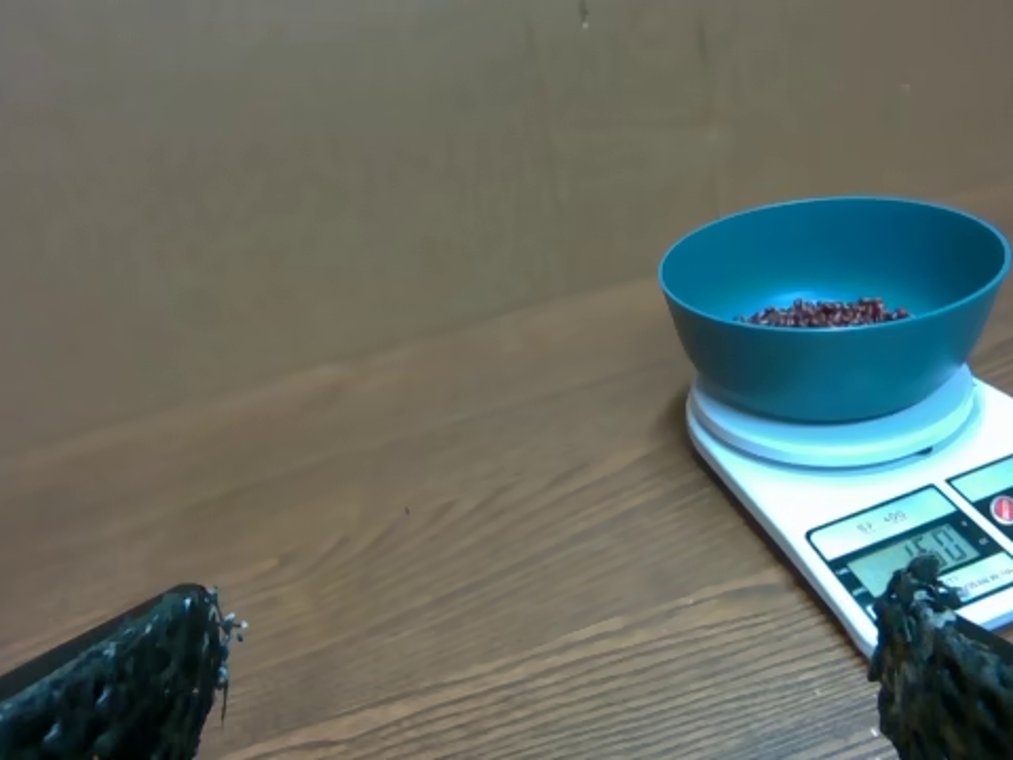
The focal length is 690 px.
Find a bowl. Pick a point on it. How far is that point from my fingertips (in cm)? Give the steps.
Where the fingertips would meet: at (551, 625), depth ~ 9.5 cm
Bowl: at (904, 252), depth ~ 39.0 cm
Forward = object depth - fingertip depth = 39.0 - 9.5 = 29.5 cm
Right of the fingertips ~ 19.9 cm
Down from the fingertips ~ -10.8 cm
Straight-line distance = sqrt(forward**2 + right**2 + down**2) = sqrt(29.5**2 + 19.9**2 + (-10.8)**2) = 37.2 cm
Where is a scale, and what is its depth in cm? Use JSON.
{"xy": [961, 478], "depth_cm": 30.7}
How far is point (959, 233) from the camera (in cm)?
35.5
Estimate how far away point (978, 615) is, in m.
0.254
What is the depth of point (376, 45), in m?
0.510
